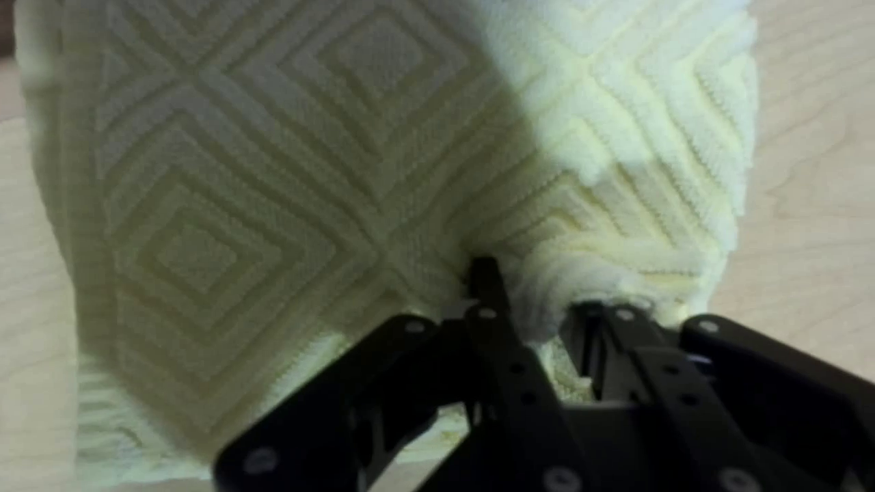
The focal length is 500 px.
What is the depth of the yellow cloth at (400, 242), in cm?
16.1
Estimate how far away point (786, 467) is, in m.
0.085
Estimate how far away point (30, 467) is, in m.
0.179
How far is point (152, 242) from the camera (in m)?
0.155
